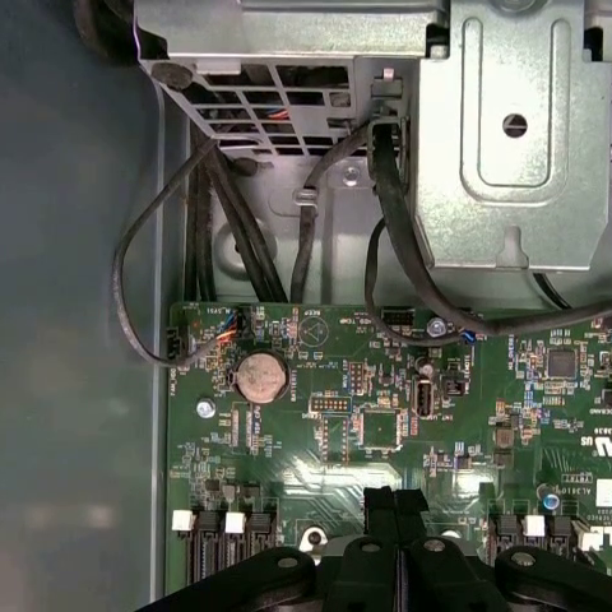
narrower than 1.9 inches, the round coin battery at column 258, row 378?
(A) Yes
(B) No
A
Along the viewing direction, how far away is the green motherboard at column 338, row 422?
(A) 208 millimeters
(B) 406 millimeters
A
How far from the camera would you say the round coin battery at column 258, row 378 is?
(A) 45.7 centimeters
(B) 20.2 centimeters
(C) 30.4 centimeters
B
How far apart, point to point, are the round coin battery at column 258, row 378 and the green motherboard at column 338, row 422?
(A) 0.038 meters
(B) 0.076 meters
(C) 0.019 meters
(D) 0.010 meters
A
